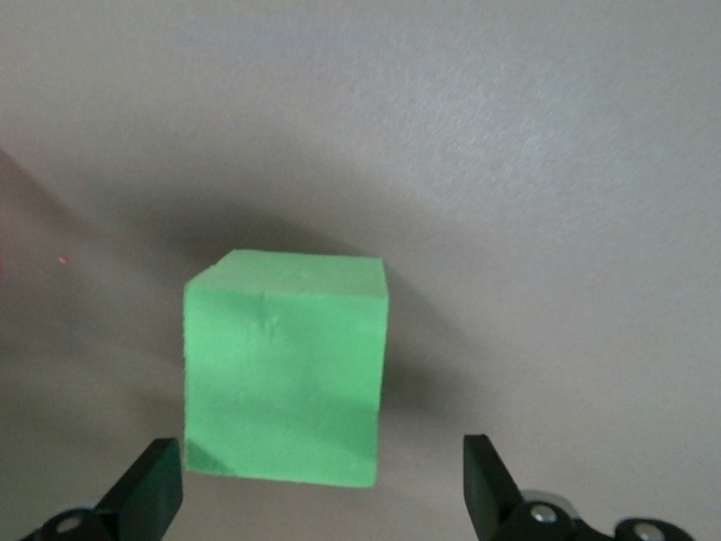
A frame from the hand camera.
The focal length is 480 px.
Which has the lower depth value, point (214, 430) or point (624, 301)?
Answer: point (214, 430)
If I'm looking through this camera, how far away is point (233, 407)? No need to be exact.
Answer: 13cm
Depth to point (68, 127), please. No need to be exact.
Answer: 18cm
Is point (267, 294) set back farther from the camera than point (569, 210)? Write 1 for yes and 0 for no.
Answer: 0
